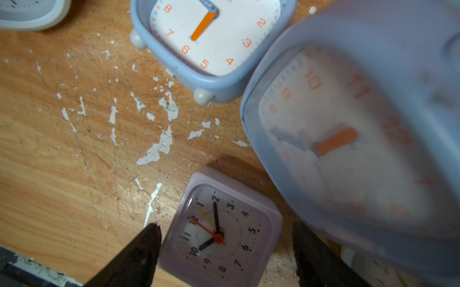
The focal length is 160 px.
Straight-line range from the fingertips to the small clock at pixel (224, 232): 0.8 centimetres.
